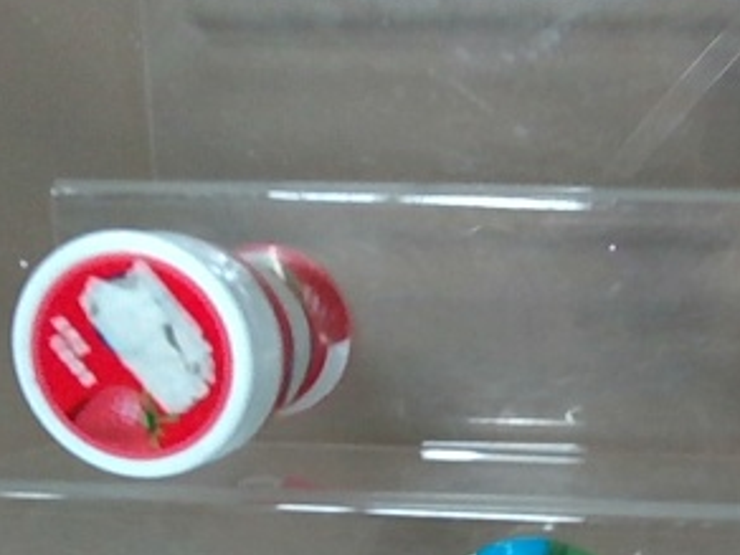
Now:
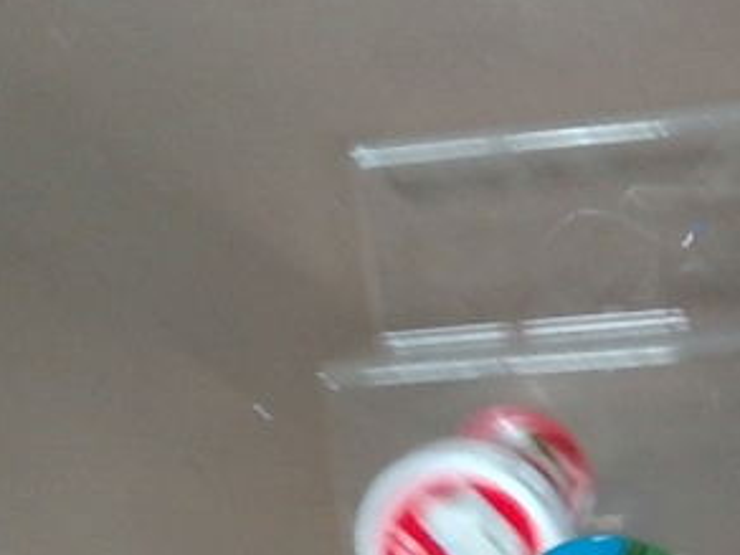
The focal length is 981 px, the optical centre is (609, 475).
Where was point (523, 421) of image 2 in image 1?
[275, 251]
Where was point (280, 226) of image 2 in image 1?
[50, 40]
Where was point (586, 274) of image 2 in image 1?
[399, 136]
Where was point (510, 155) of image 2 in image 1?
out of view
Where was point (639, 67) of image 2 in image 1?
out of view
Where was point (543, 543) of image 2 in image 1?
[236, 353]
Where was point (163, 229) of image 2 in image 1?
out of view
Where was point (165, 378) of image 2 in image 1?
out of view
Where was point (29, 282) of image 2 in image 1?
out of view
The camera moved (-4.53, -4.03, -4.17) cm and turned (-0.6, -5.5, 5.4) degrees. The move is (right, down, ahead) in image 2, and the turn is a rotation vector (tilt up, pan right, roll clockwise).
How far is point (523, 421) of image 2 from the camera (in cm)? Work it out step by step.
In image 1: (275, 251)
Lens distortion: small
Without the rotation = (275, 251) rotated by (0.6, 5.5, -5.4) degrees = (357, 274)
Shift in x = 357 − 523 = -166 px
Pixels from centre = 357 − 609 = -252 px
Depth = (focal length × move right − pixels from centre × move ahead) ÷ shift = (981 × (-4.53) − (-252) × (-4.17)) ÷ (-166) = (-4443.93 − 1050.84) ÷ (-166) = -5494.77 ÷ (-166) = 33.1 cm
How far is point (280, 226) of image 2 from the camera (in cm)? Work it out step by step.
In image 1: (50, 40)
Lens distortion: too large to triangulate
Depth by eye ≈ 41.9 cm
